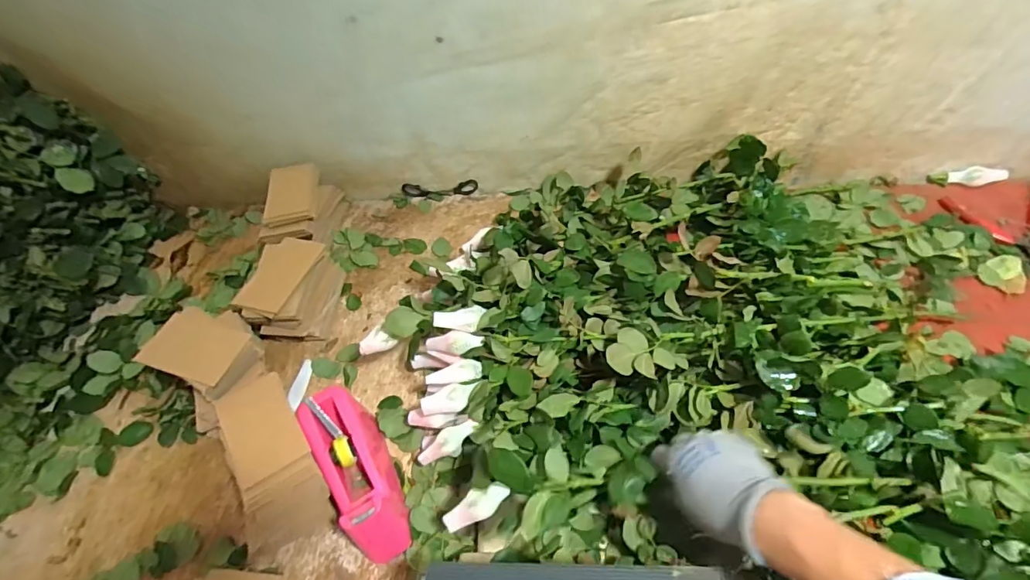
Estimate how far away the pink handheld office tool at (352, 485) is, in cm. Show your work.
Opposite edges: (324, 388), (392, 561)
Physical size parallel to the image plane ≈ 23.2 cm
Size in the image = √((392 − 324)² + (561 − 388)²) = 186 px
Focal length ≈ 490 px
Depth = focal length × physical size ÷ size in the image = 490 × 23.2 ÷ 186 = 61.1 cm
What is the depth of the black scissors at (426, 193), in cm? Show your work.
Opposite edges: (401, 193), (478, 188)
Physical size parallel to the image plane ≈ 15.6 cm
Size in the image = √((478 − 401)² + (193 − 188)²) = 77 px
Depth = focal length × physical size ÷ size in the image = 490 × 15.6 ÷ 77 = 99.3 cm
